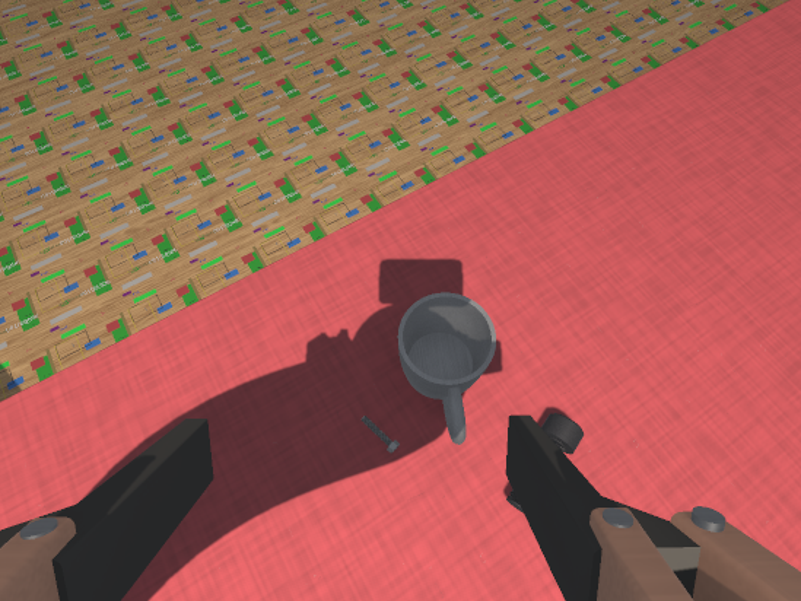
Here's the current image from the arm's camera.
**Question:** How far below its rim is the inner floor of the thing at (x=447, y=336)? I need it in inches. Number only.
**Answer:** 3

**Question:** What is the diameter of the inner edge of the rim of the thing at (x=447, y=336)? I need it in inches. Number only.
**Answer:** 3

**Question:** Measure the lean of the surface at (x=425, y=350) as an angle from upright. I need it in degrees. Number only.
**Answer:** 90

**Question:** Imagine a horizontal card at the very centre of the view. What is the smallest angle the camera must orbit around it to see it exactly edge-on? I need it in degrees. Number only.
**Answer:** 65

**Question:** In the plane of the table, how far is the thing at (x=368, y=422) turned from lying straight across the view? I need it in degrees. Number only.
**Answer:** 43

